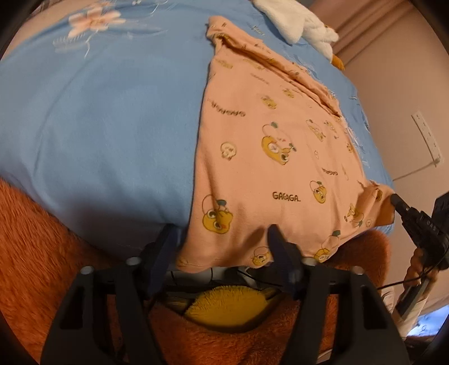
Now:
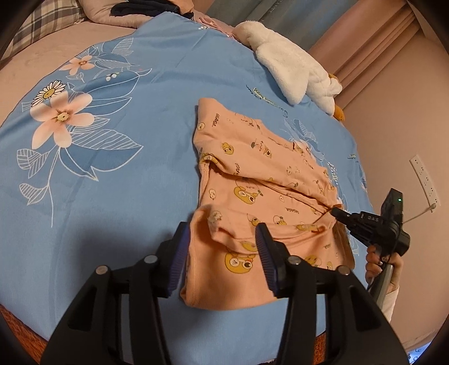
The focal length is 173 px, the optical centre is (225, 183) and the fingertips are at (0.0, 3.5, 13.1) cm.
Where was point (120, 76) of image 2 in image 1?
[143, 2]
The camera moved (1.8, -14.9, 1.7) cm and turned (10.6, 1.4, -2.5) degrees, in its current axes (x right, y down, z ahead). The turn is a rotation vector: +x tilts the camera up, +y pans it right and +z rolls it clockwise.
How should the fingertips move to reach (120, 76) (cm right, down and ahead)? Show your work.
Same point in image 1: (143, 2)
Lens distortion: too large to triangulate
Estimated depth: about 19.5 cm
Right of the camera: about -16.4 cm
Down from the camera: about -16.8 cm
From the fingertips = (right, down, depth) - fingertips = (-16.4, -16.8, 19.5) - (0.0, 3.5, 13.1) = (-16.4, -20.3, 6.4) cm
Is that point where the fingertips would close? no
